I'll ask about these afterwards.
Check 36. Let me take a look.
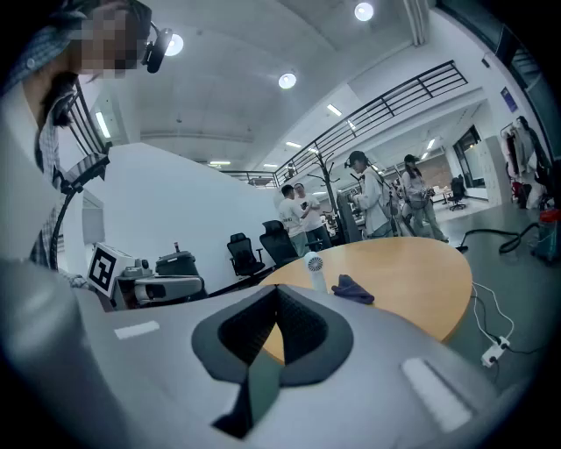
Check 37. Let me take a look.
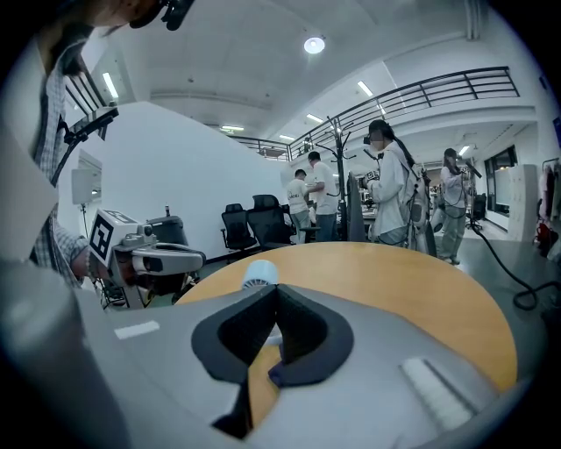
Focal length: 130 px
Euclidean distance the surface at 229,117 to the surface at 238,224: 4.9 m
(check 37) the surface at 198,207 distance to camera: 2.1 m
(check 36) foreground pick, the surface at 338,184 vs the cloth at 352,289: The cloth at 352,289
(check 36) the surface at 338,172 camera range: 3.8 m
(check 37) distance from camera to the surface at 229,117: 4.4 m
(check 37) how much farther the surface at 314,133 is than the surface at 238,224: 2.0 m
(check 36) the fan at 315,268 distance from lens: 0.4 m
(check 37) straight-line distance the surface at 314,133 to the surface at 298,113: 0.9 m
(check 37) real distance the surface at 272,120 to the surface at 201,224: 5.1 m
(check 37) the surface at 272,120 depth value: 4.7 m
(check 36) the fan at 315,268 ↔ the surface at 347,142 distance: 3.7 m
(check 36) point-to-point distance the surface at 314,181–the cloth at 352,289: 4.5 m
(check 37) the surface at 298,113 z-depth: 4.1 m
